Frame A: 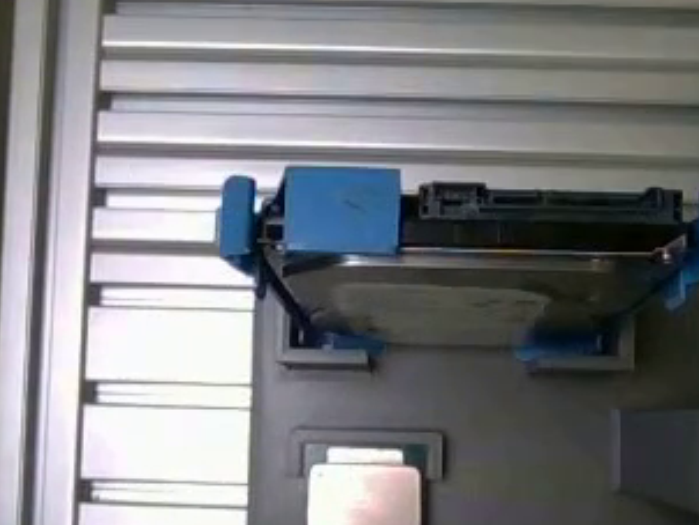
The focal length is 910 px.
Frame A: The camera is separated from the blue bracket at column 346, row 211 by 20.8 cm.
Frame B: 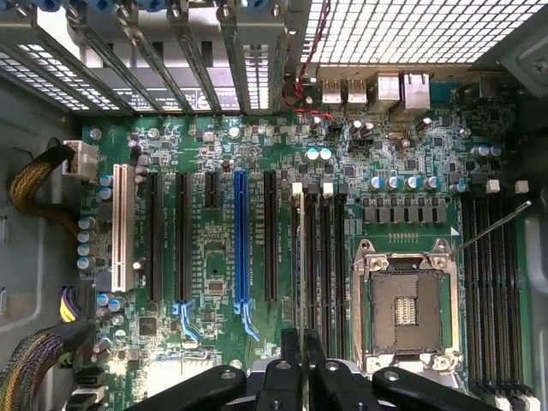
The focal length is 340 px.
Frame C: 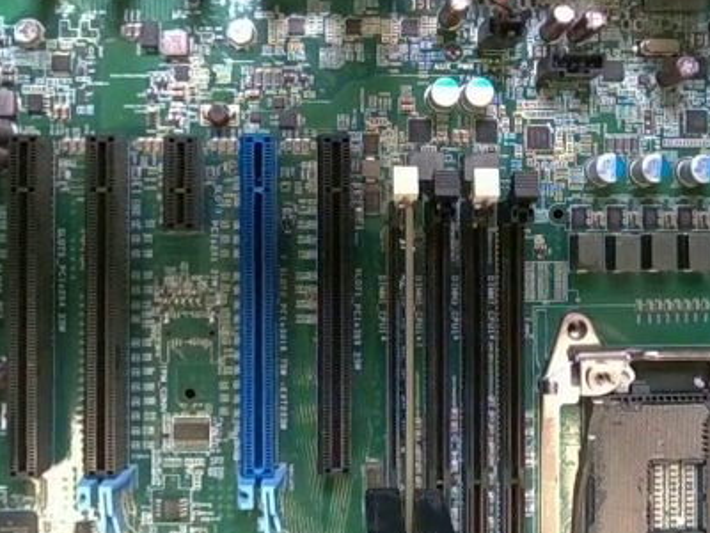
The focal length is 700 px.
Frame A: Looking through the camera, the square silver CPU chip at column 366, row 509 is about 33.0 cm away.
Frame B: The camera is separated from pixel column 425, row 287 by 23.9 cm.
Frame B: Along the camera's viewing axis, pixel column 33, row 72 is 17.4 cm out.
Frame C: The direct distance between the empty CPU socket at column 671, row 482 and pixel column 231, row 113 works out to 16.1 cm.
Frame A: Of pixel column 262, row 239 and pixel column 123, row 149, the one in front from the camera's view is pixel column 262, row 239.
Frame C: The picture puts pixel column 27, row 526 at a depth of 19.0 cm.
